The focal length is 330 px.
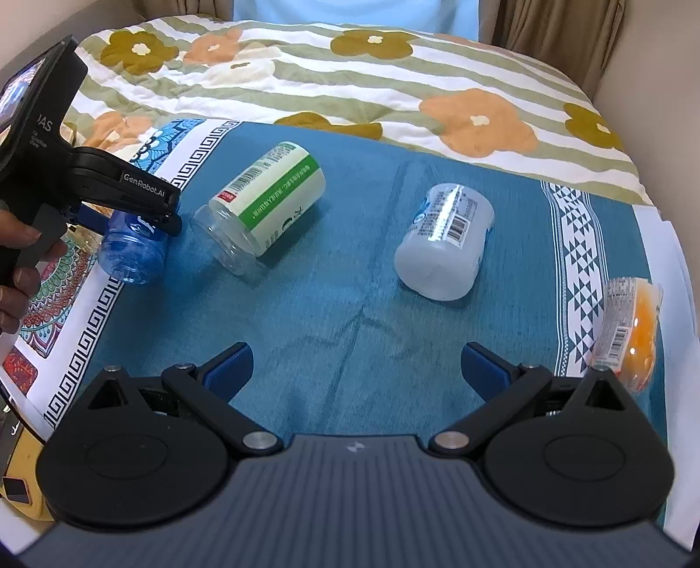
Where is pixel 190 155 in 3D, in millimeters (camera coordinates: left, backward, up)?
(207, -356, 147)

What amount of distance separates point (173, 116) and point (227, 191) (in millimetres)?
758

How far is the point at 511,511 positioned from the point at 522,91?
3.387 ft

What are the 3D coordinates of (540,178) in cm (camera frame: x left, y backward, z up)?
(-38.3, -57.3, 19.4)

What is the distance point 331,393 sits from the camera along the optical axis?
0.732 feet

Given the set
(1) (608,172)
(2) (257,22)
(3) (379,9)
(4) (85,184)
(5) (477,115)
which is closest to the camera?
(4) (85,184)

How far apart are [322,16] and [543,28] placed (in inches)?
38.84

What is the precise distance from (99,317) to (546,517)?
1.169 ft

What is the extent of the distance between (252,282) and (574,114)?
993 mm

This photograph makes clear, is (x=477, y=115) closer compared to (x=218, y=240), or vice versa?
(x=218, y=240)

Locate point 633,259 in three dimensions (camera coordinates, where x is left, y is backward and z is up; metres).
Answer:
(-0.325, -0.277, 0.015)

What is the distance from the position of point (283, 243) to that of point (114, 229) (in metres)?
0.156

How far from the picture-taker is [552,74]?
874mm

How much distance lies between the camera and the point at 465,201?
233 millimetres

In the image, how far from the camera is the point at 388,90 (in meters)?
0.733

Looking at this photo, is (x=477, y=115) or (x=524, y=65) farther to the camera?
(x=524, y=65)

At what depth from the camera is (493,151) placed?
633 mm

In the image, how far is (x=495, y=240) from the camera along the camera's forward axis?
28.8 cm

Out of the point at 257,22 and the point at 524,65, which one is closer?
the point at 524,65

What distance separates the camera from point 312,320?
0.250 m

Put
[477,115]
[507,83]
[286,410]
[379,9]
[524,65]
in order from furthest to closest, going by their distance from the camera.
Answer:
[379,9], [524,65], [507,83], [477,115], [286,410]

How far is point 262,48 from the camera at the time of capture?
2.821 feet

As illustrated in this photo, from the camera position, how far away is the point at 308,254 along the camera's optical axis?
0.280 meters
